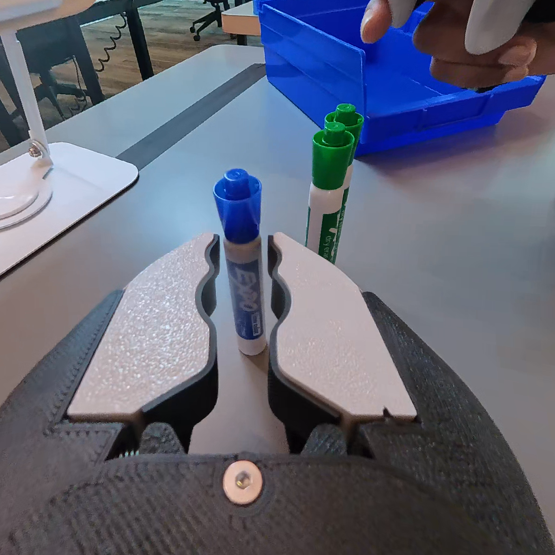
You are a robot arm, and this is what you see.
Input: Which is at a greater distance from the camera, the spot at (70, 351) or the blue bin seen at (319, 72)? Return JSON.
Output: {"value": "blue bin seen at (319, 72)"}
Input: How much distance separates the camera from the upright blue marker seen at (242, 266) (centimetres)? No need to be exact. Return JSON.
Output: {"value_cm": 14}
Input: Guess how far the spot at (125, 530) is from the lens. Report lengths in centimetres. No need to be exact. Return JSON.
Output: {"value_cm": 4}
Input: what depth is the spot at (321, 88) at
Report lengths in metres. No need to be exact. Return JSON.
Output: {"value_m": 0.36}
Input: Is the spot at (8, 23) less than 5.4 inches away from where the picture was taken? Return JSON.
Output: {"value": false}
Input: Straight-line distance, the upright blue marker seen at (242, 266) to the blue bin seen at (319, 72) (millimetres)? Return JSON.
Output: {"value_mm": 304}
